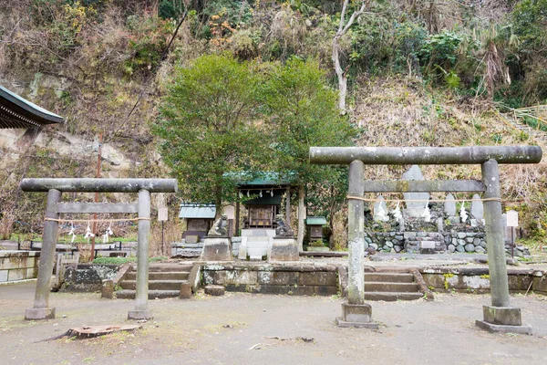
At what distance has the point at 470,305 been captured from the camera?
7652 millimetres

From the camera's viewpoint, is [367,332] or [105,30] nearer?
[367,332]

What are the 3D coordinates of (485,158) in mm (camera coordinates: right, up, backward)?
(3431, 391, -5938)

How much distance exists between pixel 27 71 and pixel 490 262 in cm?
2551

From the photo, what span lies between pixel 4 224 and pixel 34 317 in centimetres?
1408

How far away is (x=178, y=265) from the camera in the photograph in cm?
954

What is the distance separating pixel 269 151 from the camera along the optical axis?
1377 centimetres

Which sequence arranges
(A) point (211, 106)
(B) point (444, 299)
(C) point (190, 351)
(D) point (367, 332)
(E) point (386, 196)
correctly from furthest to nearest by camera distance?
(E) point (386, 196) → (A) point (211, 106) → (B) point (444, 299) → (D) point (367, 332) → (C) point (190, 351)

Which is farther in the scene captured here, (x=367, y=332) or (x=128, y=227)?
(x=128, y=227)

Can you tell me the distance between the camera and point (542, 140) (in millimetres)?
19375

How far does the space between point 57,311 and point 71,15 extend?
69.8 feet

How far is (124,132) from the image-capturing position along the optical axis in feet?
72.8

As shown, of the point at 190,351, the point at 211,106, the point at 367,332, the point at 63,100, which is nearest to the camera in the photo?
the point at 190,351

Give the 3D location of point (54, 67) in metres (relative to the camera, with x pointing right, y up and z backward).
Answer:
(-13.29, 6.94, -22.23)

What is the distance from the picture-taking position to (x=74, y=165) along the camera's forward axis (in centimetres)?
2114

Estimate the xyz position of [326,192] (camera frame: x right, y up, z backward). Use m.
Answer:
(2.46, -0.44, -16.94)

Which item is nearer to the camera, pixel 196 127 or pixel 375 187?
pixel 375 187

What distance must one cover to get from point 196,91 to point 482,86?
18.1m

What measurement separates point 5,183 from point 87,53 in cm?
889

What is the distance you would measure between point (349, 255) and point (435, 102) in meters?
18.8

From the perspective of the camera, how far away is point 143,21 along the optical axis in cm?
2255

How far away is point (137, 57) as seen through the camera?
22922 mm

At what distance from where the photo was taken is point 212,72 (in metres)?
13.2
